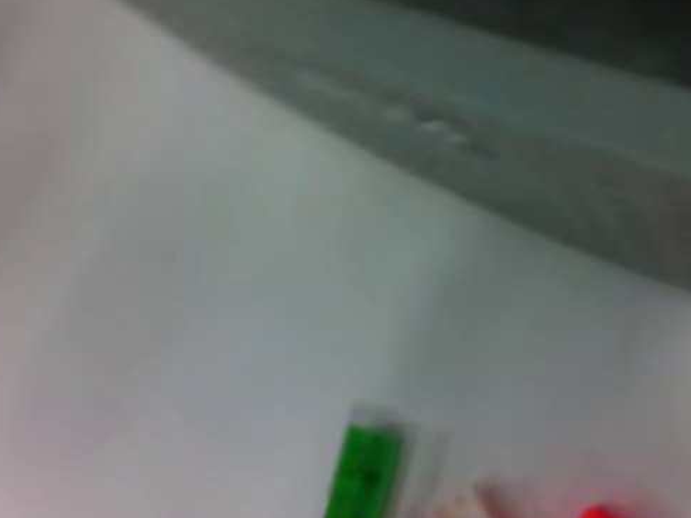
> Need depth of the surface at x=334, y=244 from the camera. Report lengths in millimetres. No need to be exact. Leave out the unit.
290
> Need depth of the surface at x=524, y=401 from the camera. Report lengths in millimetres. No need to be exact. Leave out the unit.
254
> Need depth of the surface at x=396, y=469 from the camera. Report lengths in millimetres. No need to be exact. Leave out the unit.
265
